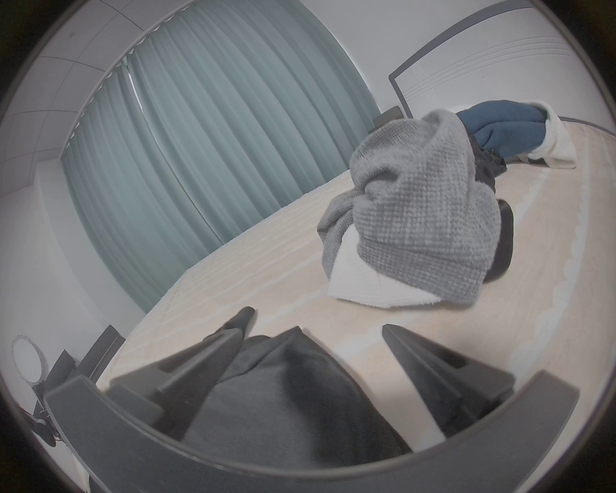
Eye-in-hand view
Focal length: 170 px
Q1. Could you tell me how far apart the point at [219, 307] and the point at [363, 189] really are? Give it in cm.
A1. about 30.3 centimeters

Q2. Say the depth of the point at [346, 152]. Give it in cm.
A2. about 118.3 centimeters

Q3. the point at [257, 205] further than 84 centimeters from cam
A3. yes

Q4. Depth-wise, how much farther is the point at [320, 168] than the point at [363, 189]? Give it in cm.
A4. about 101.9 centimeters

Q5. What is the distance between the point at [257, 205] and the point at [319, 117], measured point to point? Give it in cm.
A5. about 81.5 centimeters

